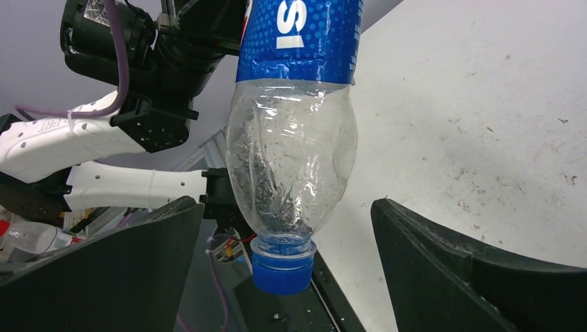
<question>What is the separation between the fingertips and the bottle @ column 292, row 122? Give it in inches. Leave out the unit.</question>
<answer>2.2</answer>
